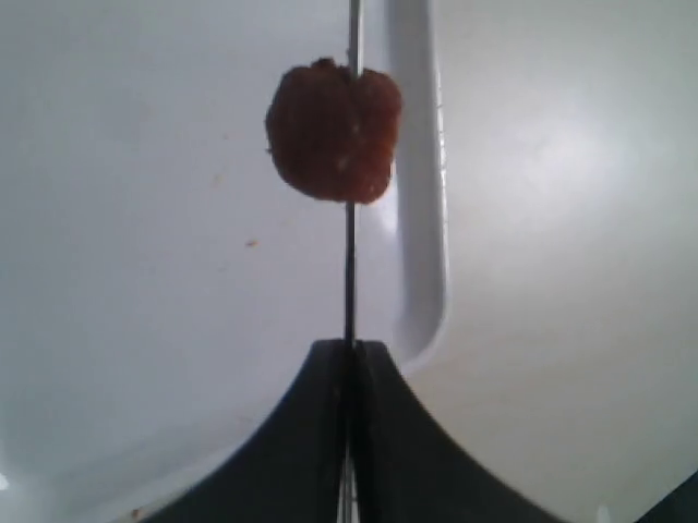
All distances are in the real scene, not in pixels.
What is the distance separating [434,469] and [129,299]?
125mm

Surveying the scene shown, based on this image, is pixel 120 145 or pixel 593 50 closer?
pixel 120 145

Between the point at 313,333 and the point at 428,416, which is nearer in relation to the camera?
the point at 428,416

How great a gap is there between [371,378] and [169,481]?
119 millimetres

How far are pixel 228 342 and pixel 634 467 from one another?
1.228ft

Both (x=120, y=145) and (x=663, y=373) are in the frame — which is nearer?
(x=120, y=145)

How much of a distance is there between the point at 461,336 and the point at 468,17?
148mm

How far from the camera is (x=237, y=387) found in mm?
194

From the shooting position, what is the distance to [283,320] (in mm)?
201

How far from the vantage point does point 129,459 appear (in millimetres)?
174

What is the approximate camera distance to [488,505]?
0.062 m

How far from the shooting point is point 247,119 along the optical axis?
0.179 metres

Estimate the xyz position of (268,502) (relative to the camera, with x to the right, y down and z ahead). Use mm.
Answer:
(-9, 30, 61)

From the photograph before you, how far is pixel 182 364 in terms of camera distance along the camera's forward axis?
0.592ft

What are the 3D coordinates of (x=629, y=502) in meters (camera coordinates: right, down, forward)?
(0.222, 0.208, 0.425)

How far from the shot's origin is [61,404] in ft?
0.525

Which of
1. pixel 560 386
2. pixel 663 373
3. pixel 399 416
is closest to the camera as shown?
pixel 399 416

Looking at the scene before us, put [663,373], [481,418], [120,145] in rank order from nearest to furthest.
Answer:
[120,145], [481,418], [663,373]

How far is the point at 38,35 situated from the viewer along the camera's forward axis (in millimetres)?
142

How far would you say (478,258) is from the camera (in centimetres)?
26.4

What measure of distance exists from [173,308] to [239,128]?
0.063 m

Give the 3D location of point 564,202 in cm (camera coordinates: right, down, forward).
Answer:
(12.0, -2.0, 30.0)

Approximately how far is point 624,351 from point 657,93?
17.2 centimetres
